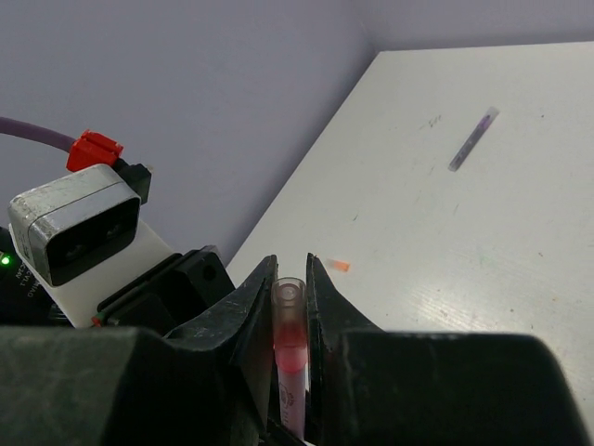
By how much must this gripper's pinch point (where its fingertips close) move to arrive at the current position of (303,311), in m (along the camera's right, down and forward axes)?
(0.005, 0.012, -0.026)

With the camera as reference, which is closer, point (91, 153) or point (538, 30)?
point (91, 153)

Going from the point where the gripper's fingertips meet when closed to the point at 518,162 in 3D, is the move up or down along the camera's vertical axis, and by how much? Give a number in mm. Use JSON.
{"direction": "up", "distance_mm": 100}

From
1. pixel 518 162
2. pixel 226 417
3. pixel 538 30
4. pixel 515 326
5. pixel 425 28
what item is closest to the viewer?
pixel 226 417

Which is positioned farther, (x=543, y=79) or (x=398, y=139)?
(x=398, y=139)

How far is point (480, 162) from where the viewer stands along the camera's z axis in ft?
1.76

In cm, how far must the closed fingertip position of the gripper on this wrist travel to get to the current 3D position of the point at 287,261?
52.1

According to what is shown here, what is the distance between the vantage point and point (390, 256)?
54.5 centimetres

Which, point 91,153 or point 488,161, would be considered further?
point 488,161

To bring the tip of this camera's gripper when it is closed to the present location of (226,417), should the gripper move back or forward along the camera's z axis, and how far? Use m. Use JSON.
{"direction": "back", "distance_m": 0.085}

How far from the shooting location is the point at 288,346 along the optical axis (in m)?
0.13

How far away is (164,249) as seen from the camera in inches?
7.81

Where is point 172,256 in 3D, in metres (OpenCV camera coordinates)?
(-0.072, 0.019, 0.197)

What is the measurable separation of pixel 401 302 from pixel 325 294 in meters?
0.42

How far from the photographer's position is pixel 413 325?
472mm

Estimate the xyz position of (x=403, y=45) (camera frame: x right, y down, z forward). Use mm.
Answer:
(219, -387, 803)

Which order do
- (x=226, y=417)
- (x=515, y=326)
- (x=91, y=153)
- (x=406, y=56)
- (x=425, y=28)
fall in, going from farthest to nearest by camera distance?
(x=406, y=56) > (x=425, y=28) > (x=515, y=326) > (x=91, y=153) > (x=226, y=417)

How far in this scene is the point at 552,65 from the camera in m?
0.55

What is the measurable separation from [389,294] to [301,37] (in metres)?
0.54

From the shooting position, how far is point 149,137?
619mm

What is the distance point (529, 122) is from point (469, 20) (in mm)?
252

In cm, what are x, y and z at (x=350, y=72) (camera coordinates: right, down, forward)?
(10.6, -34.2, 83.7)

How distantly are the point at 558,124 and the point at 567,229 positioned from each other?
0.17 meters

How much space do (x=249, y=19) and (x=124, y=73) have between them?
0.25 meters

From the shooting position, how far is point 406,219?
1.840 feet

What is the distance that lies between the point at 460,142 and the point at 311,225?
0.946ft

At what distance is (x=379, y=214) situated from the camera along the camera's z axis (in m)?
0.60
